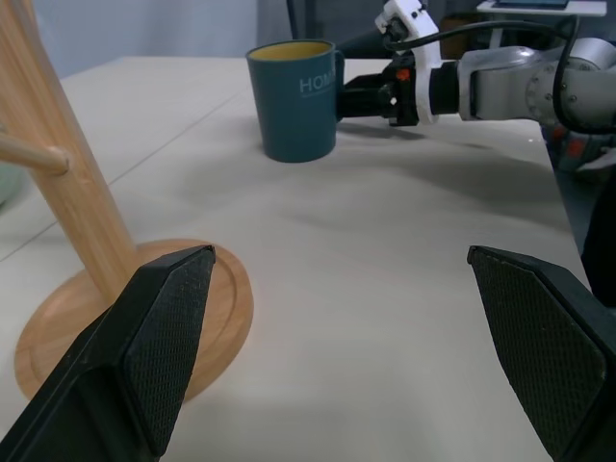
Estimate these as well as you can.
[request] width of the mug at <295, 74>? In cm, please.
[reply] The true width of the mug at <295, 74> is 7.5 cm.
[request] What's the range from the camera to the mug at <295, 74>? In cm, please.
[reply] The depth of the mug at <295, 74> is 31.2 cm.
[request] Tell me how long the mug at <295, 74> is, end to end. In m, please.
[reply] Measured end to end, the mug at <295, 74> is approximately 0.119 m.
